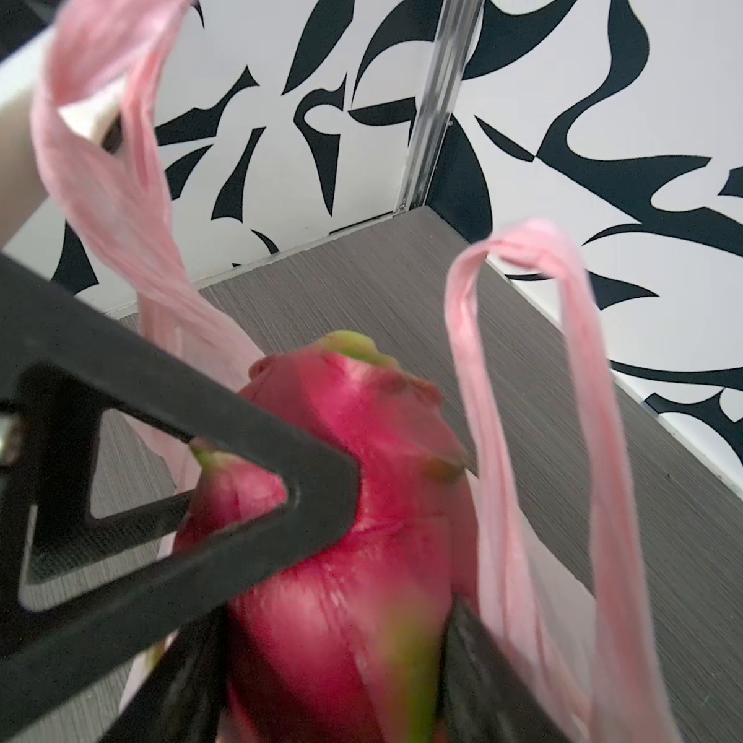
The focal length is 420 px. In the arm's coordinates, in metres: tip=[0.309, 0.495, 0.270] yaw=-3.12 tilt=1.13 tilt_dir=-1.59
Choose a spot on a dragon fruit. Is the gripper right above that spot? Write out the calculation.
Dragon fruit: pixel (335, 630)
Going straight down, the gripper lands at: (326, 612)
Gap right in the picture: about 0.001 m
Gap up in the picture: about -0.007 m
Picture right, in the arm's axes = (cos(yaw), sin(yaw)) = (cos(-3.12), sin(-3.12)) = (-1.000, -0.022)
Picture up, in the arm's axes = (-sin(yaw), cos(yaw)) = (0.022, -1.000)
Move = gap right * picture right + gap up * picture up = 0.001 * (-1.000, -0.022) + (-0.007) * (0.022, -1.000) = (-0.001, 0.007) m
Goal = tip + move = (0.309, 0.495) + (-0.001, 0.007) = (0.308, 0.502) m
Distance to move = sqrt((-0.001)^2 + 0.007^2) = 0.007 m
Lined up (within 0.02 m)? 0.007 < 0.02, so yes
